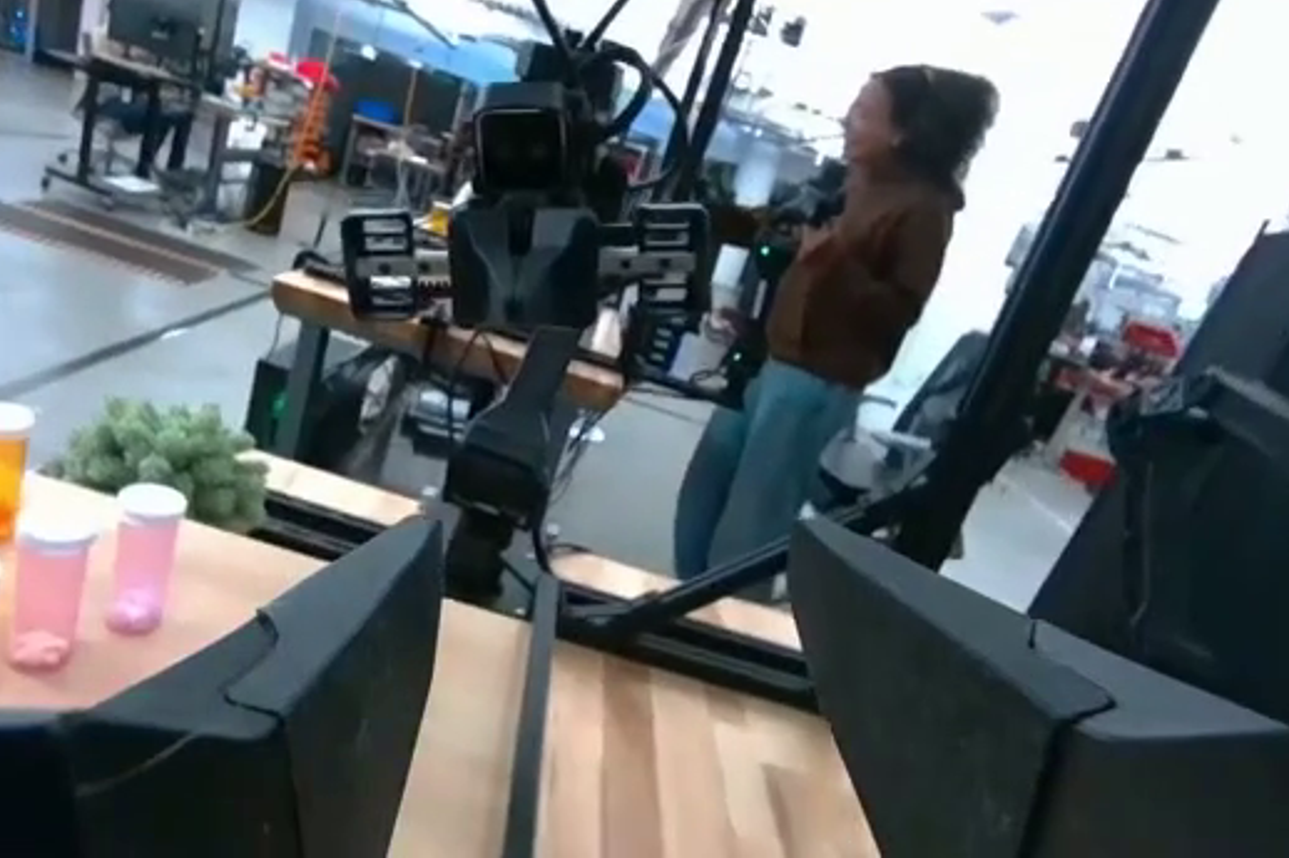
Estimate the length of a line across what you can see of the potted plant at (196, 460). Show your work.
Actual size ≈ 12.6 cm
Endpoints: (87, 427), (265, 481)
Size in the image = sqrt((265 - 87)^2 + (481 - 427)^2) = 186 px
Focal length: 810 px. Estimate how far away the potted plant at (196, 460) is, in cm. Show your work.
Depth = focal length * actual size / size in the image = 810 * 12.6 / 186 = 54.9 cm
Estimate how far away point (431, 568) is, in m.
0.095
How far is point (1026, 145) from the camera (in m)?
4.169
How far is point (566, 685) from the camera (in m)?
0.653
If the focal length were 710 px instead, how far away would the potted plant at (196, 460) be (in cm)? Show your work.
Depth = focal length * actual size / size in the image = 710 * 12.6 / 186 = 48.1 cm
